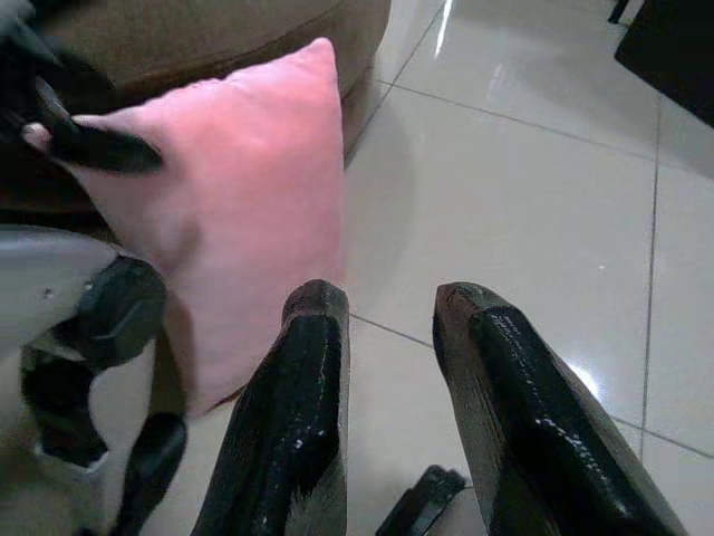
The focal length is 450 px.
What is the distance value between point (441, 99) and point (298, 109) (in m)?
0.581

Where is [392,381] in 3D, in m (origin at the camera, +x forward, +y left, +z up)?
(0.624, -0.049, -0.163)

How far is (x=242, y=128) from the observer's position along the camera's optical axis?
403 millimetres

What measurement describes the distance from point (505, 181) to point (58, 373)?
0.729m

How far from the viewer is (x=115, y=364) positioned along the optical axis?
1.187 ft

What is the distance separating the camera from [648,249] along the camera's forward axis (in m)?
0.768

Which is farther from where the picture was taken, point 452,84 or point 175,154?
point 452,84

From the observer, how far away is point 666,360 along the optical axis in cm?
66.1

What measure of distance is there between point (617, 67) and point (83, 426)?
1192mm

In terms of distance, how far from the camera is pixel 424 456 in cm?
57.6

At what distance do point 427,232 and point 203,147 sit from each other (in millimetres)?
458

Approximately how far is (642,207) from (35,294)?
2.928 feet

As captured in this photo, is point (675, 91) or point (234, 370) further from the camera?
point (675, 91)

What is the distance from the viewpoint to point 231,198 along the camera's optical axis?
1.354ft

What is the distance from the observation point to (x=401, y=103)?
0.929 metres

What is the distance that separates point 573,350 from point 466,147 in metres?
0.415

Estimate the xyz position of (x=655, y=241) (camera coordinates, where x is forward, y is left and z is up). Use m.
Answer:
(0.776, -0.512, 0.036)

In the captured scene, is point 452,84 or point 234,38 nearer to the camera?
point 234,38

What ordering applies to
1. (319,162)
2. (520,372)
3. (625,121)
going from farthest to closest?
1. (625,121)
2. (319,162)
3. (520,372)

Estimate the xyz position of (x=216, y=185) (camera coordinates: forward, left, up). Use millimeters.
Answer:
(400, 123, 68)

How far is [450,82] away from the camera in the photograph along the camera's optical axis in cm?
97.2

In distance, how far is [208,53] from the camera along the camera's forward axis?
43.1 centimetres

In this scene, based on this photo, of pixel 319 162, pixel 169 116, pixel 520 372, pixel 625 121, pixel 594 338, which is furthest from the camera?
pixel 625 121
